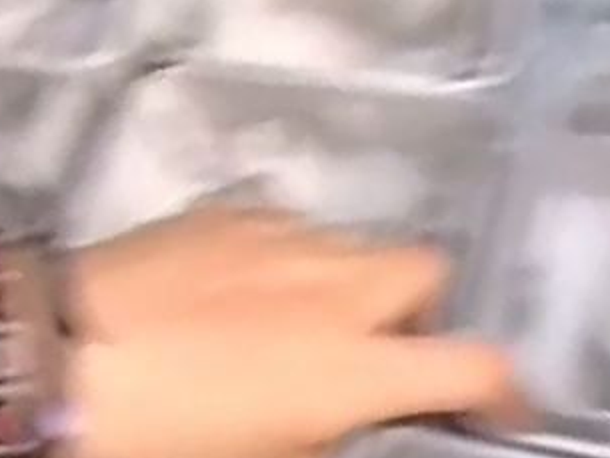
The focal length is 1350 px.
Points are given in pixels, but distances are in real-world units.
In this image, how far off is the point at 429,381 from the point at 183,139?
15.4 cm

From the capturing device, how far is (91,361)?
0.968 feet

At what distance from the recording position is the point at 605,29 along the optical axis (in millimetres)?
451

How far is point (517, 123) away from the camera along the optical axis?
1.347ft

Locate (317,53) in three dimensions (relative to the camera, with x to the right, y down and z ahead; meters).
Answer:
(0.005, -0.060, 0.461)

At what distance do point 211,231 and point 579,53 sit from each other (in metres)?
0.15

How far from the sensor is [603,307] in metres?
0.41

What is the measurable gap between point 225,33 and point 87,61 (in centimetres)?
4.8

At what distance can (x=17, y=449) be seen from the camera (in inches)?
11.61

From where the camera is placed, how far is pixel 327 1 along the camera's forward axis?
47.4 centimetres

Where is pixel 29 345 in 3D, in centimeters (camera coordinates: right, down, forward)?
(-5.8, 2.5, 29.3)

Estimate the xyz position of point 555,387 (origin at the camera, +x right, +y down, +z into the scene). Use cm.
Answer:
(7.6, 4.8, 40.1)

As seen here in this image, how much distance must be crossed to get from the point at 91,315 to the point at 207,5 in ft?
0.62

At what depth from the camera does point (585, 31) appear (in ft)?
1.45

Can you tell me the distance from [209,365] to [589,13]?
217mm

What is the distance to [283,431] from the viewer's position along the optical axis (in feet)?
1.07

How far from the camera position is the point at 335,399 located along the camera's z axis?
0.33 meters
